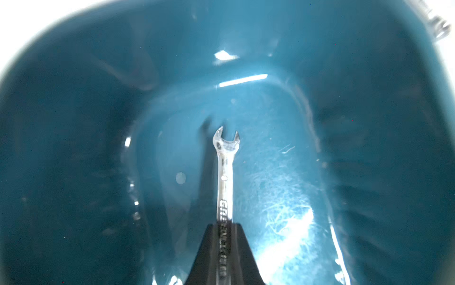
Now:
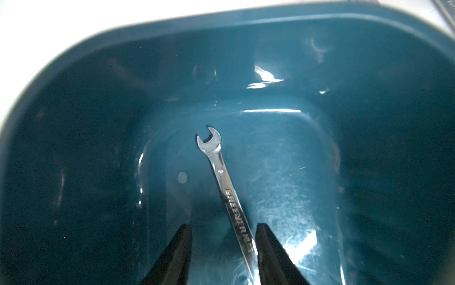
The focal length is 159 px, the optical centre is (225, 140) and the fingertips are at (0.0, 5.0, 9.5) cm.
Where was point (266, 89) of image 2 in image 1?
[233, 61]
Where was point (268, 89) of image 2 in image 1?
[234, 61]
